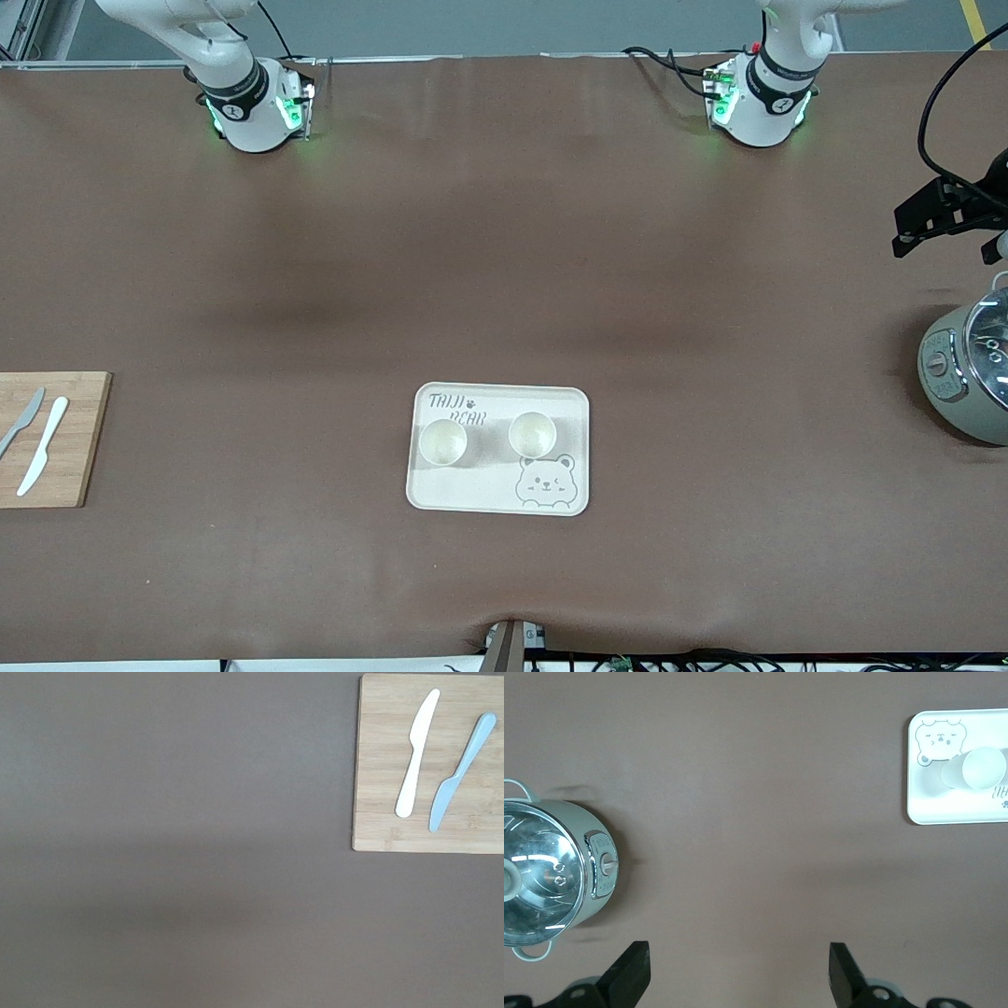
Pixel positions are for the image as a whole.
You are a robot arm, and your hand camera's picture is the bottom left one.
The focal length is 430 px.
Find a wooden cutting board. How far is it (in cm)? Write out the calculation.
Location: (468, 829)
Edges: (478, 853), (482, 675)
Size in the image = sqrt((482 - 478)**2 + (853 - 675)**2) = 178 px
True size ~ 24.0 cm
Depth = focal length * true size / size in the image = 430 * 24.0 / 178 = 58.0 cm
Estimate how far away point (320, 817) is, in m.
0.61
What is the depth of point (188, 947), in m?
0.65
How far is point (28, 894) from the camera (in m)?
0.64
